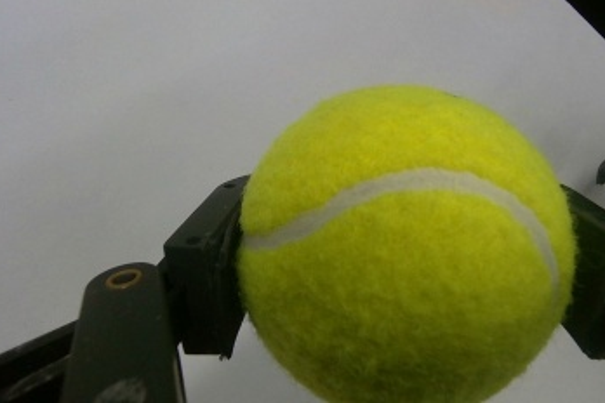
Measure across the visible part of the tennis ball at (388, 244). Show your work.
Physical size ≈ 6.2 cm
Edges: (242, 244), (574, 244)
Size in pixels = 574 − 242 = 332 px
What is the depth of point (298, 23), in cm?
27.7
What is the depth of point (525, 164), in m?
0.067
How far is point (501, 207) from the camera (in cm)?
6.0
